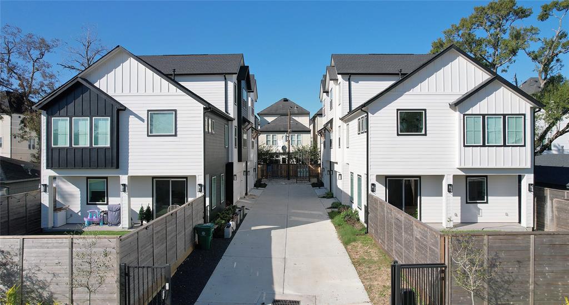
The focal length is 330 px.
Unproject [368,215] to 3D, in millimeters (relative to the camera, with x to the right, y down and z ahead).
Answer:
(3419, 2561, 13484)

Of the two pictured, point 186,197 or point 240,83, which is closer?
point 186,197

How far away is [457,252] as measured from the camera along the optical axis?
21.3 feet

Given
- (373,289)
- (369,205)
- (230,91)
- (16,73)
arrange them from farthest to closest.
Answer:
(16,73) > (230,91) > (369,205) > (373,289)

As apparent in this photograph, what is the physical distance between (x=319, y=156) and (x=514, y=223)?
23119 millimetres

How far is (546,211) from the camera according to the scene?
559 inches

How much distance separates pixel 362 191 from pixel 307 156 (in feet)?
75.0

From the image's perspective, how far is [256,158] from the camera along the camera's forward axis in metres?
34.0

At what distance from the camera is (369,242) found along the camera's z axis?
40.3 feet

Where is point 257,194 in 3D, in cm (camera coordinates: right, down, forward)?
(-208, 324, 2564)

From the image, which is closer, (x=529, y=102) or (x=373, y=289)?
(x=373, y=289)

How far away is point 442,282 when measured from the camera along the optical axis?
663 centimetres

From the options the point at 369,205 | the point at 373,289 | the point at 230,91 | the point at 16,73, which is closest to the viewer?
the point at 373,289

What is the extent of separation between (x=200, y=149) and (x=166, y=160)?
1556 mm

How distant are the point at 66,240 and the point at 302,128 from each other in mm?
39904

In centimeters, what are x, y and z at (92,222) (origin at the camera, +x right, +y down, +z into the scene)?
(-876, 318, 1515)

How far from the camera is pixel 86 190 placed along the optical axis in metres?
15.5

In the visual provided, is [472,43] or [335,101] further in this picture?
[472,43]

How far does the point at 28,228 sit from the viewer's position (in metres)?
13.7

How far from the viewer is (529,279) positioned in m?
6.62

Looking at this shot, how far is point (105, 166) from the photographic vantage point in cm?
1396

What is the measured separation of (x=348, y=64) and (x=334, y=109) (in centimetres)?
333

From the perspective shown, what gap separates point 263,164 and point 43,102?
2667 centimetres
